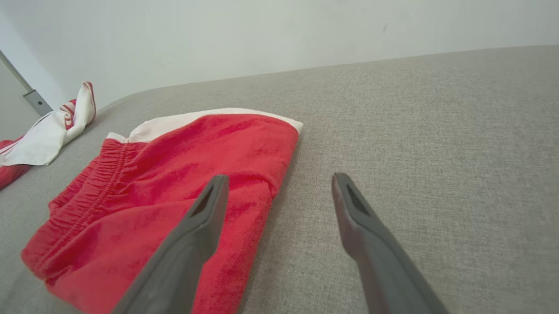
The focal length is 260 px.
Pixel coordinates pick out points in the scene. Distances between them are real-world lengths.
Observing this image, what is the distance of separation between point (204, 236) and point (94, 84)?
3.298 feet

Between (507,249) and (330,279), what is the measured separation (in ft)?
0.284

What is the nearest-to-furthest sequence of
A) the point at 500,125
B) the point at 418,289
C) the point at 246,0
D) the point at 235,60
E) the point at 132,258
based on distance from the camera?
the point at 418,289, the point at 132,258, the point at 500,125, the point at 246,0, the point at 235,60

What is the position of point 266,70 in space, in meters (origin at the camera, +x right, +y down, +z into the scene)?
(-0.030, -0.200, 0.614)

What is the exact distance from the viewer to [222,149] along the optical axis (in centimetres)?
18.9

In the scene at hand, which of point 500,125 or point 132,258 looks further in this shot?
point 500,125

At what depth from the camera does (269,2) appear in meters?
0.523

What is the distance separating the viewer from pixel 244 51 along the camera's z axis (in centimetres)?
60.4

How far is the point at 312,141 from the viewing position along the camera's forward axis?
21.9 centimetres

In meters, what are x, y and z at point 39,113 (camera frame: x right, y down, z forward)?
(-0.841, -0.153, 0.917)

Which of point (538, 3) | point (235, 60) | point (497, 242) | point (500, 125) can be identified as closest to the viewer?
point (497, 242)

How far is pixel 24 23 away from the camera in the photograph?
816 mm

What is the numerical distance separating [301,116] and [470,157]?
145mm

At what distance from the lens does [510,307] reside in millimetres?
97

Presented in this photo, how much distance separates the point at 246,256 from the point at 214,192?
0.057m

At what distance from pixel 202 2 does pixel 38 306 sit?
0.589 m

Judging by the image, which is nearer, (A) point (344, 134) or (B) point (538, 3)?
(A) point (344, 134)

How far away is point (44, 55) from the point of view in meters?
0.869

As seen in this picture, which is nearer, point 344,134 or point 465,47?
point 344,134

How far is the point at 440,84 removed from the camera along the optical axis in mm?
238

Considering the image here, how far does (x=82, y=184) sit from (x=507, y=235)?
0.916 feet

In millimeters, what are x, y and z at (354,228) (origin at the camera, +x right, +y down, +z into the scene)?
(25, 24, 83)

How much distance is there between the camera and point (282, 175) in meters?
0.177
